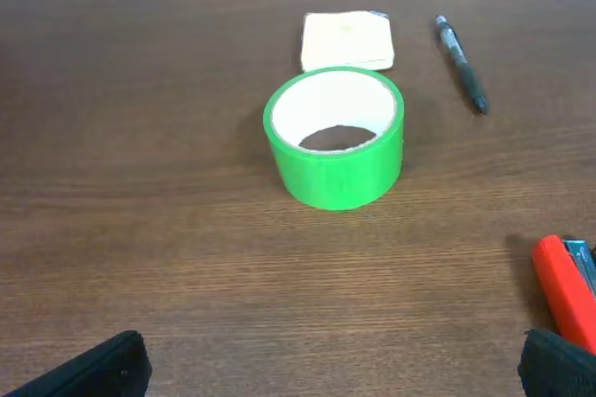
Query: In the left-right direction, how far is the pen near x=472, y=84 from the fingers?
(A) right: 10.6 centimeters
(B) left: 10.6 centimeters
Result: (A)
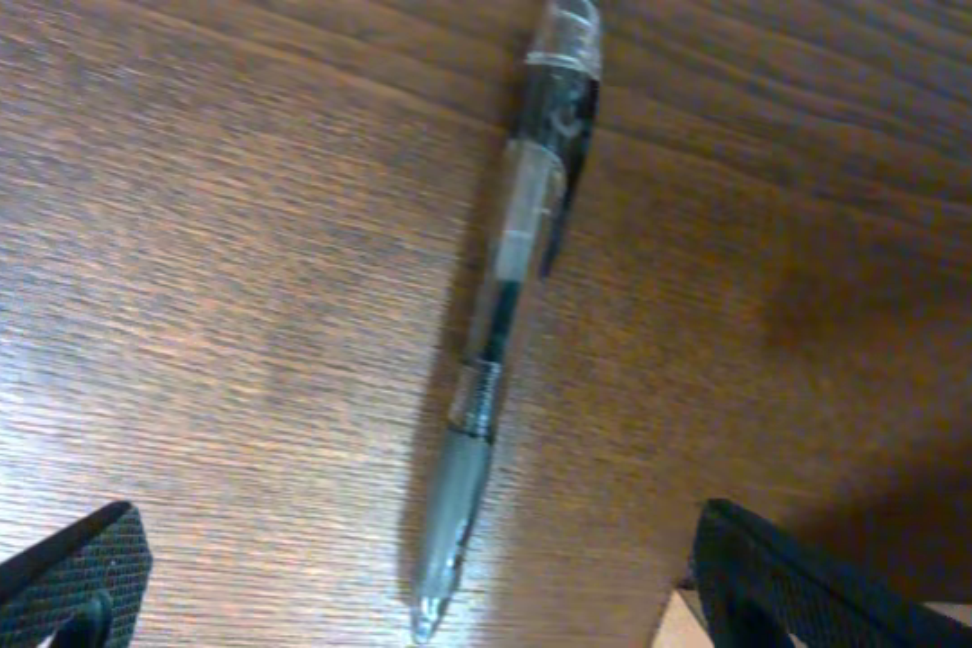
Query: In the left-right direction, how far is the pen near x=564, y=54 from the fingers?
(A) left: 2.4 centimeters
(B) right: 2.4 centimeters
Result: (B)
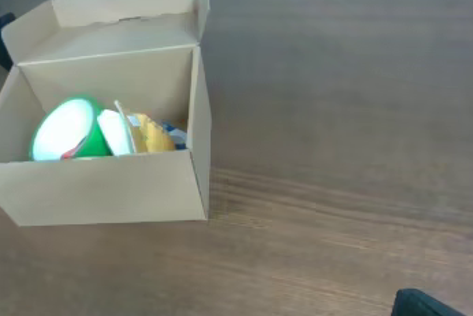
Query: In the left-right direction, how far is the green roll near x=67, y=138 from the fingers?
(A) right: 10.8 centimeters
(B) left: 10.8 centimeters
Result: (B)
